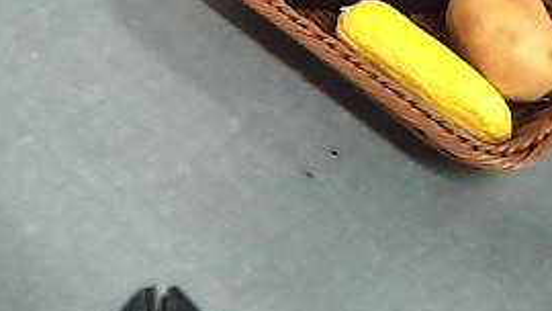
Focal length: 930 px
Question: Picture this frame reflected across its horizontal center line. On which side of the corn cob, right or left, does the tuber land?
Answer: right

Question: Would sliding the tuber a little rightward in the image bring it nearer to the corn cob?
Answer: no

